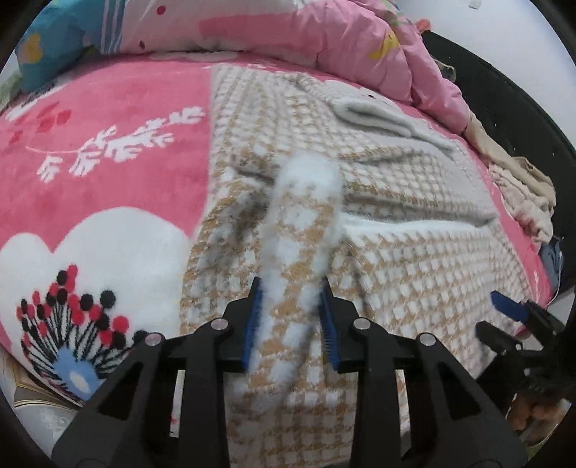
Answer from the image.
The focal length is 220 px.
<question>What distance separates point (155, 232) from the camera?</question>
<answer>about 5 inches</answer>
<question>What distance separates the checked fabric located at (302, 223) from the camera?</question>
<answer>about 4 inches</answer>
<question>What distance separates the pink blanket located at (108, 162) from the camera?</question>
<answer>about 5 inches</answer>
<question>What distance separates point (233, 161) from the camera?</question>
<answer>about 5 inches</answer>
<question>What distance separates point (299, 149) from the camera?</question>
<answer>about 5 inches</answer>
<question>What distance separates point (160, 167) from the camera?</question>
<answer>about 6 inches</answer>
